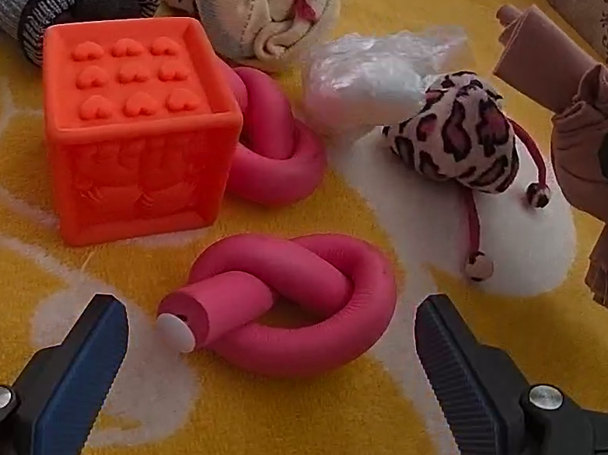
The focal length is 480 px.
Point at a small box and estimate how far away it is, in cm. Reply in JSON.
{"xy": [140, 109], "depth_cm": 12.6}
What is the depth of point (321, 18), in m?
0.208
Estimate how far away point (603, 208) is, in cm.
13.5
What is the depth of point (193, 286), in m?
0.114
